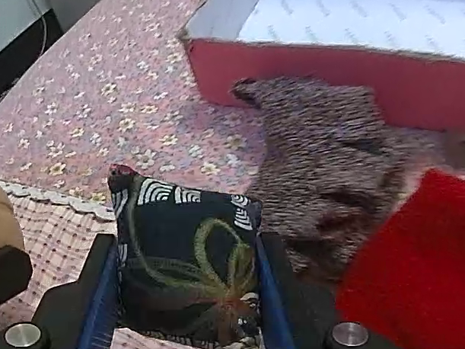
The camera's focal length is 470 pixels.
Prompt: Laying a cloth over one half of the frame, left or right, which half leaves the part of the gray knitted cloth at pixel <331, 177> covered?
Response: right

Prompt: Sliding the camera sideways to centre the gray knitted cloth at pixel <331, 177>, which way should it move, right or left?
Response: right

